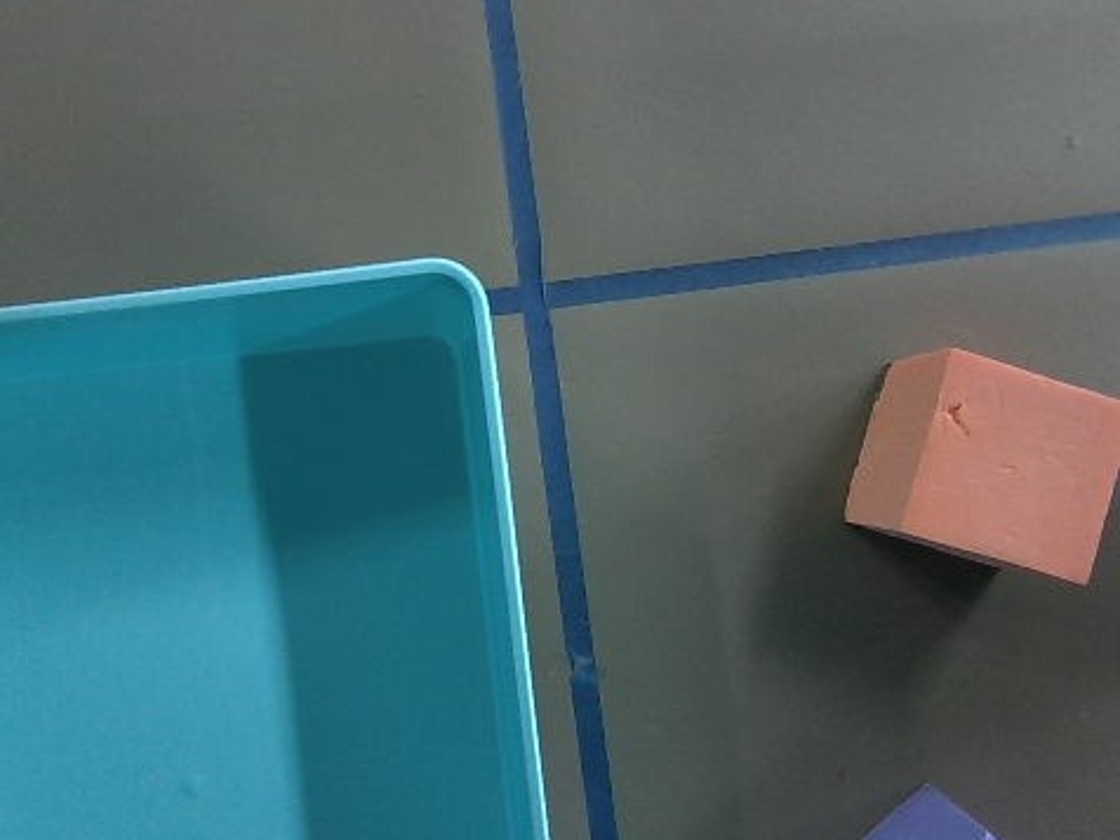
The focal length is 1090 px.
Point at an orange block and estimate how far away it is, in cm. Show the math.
Position in the image: (991, 460)
Endpoints: (869, 425), (1110, 497)
Size in pixels = √((1110 - 869)² + (497 - 425)²) = 252 px
True size ≈ 8.1 cm
Depth = focal length × true size / size in pixels = 1090 × 8.1 / 252 = 35.0 cm
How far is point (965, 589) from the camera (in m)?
0.405
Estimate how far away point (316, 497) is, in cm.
39.6
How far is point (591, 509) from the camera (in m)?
0.402
